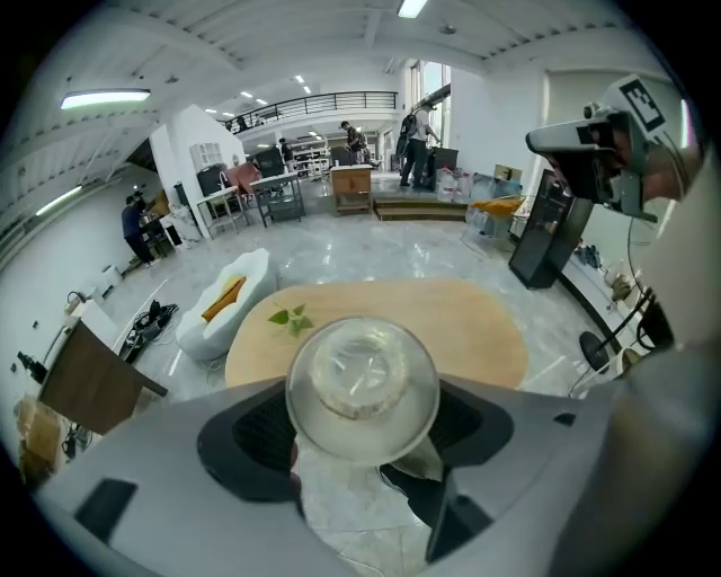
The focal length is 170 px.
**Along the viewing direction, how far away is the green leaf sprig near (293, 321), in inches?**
22.1in

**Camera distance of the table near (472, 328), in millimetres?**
518mm

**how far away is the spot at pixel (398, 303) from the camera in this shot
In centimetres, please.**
62.2cm

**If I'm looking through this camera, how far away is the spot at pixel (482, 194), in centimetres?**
203.0cm

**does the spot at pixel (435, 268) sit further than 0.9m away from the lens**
yes

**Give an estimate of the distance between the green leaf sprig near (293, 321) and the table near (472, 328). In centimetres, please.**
61.9cm

